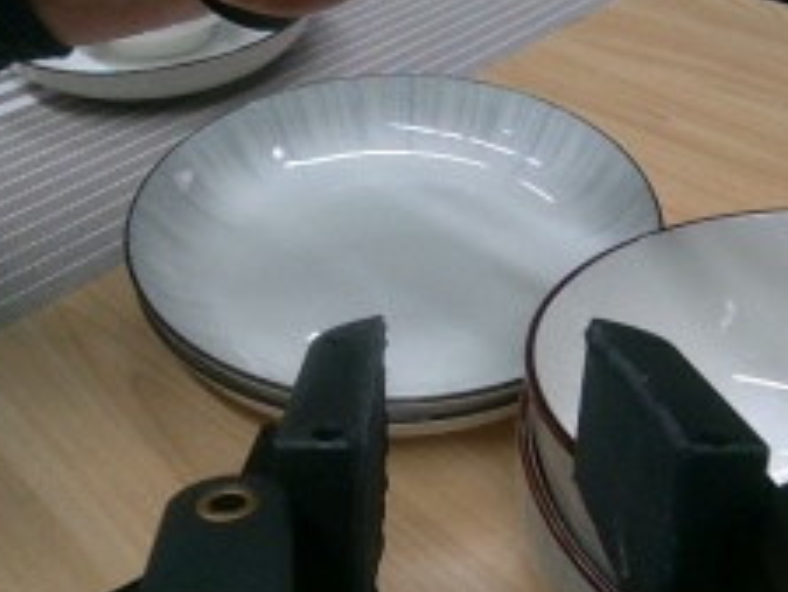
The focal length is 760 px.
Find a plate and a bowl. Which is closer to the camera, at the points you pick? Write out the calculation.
Plate: pixel (92, 75), depth ≈ 35.3 cm
Bowl: pixel (397, 197), depth ≈ 31.0 cm
Depths: 31.0 < 35.3
Closer to the camera: bowl
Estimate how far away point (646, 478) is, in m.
0.081
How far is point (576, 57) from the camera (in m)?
0.434
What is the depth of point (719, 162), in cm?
35.3
